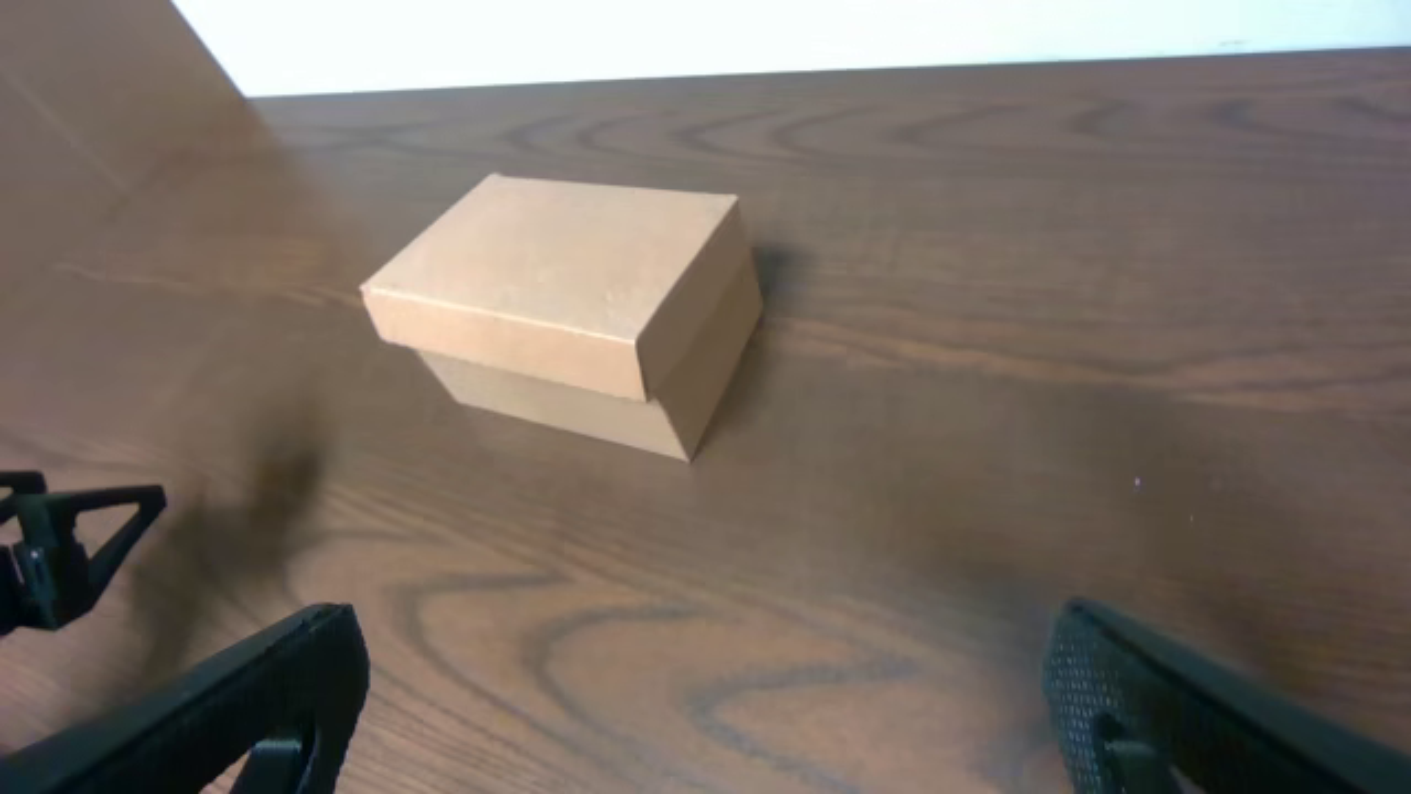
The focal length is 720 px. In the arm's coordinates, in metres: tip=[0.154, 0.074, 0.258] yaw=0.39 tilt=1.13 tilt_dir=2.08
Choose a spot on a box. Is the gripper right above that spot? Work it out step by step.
Box: at (569, 294)
Spot straight below the gripper: below the image
Offset right in the image ≈ -0.111 m
Offset up in the image ≈ 0.253 m
Image right, in the arm's axes = (cos(yaw), sin(yaw)) = (cos(0.39), sin(0.39)) = (0.925, 0.380)
Image up, in the arm's axes = (-sin(yaw), cos(yaw)) = (-0.380, 0.925)
Move = offset right · image right + offset up · image up = -0.111 · (0.925, 0.380) + 0.253 · (-0.380, 0.925) = (-0.199, 0.192) m
New position = tip + move = (0.154, 0.074) + (-0.199, 0.192) = (-0.045, 0.266) m
Length of the move = √((-0.199)² + 0.192²) = 0.277 m
Lined up (within 0.02 m)? 0.277 ≥ 0.02, so no
